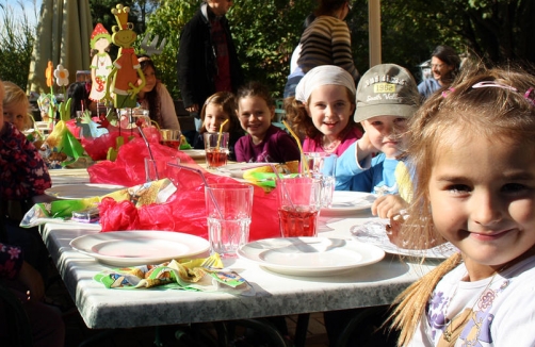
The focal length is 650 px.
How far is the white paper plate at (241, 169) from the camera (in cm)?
311.0
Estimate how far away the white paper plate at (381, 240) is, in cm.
159.2
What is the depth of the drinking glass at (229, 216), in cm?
159.3
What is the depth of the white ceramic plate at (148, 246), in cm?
158.4
